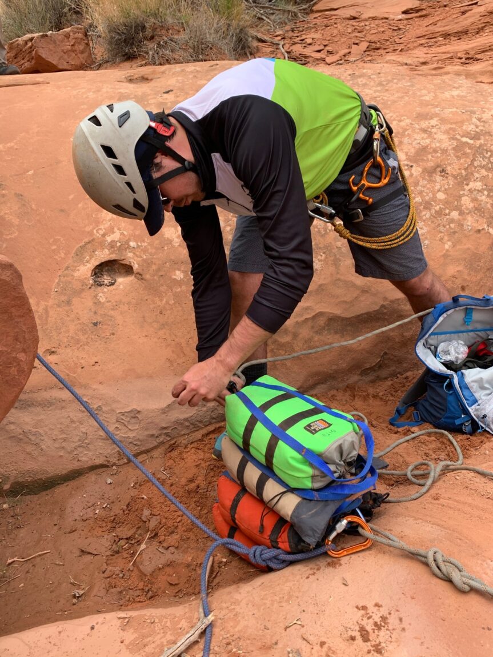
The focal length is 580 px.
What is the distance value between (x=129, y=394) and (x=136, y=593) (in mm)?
909

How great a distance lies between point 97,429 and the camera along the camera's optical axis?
8.55 feet

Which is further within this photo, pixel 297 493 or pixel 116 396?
pixel 116 396

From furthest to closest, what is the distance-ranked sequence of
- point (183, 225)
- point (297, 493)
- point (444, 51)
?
point (444, 51)
point (183, 225)
point (297, 493)

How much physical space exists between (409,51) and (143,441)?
500 centimetres

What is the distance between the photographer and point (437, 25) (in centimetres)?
637

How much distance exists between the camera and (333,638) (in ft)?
4.80

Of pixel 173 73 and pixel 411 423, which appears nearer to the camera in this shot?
pixel 411 423

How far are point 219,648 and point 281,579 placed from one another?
0.28 meters

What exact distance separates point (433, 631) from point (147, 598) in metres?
1.03

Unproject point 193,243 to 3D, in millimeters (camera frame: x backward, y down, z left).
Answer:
(-2268, -334, 205)

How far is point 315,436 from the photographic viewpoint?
5.90 ft

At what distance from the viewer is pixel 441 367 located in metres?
2.60

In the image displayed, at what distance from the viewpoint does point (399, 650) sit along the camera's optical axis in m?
1.39

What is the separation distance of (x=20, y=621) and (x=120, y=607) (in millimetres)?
361

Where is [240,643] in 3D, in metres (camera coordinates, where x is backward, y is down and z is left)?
(-1.52, 0.83, 0.02)

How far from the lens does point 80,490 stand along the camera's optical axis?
99.6 inches

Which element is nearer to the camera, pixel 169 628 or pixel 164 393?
pixel 169 628

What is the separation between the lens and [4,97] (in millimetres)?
3498

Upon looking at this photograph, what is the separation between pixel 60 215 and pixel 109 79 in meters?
1.32

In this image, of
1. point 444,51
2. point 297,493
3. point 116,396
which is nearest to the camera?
point 297,493

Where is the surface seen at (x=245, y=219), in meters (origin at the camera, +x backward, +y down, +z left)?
(-2.45, -0.46, 0.00)

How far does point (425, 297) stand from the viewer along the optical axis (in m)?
2.62
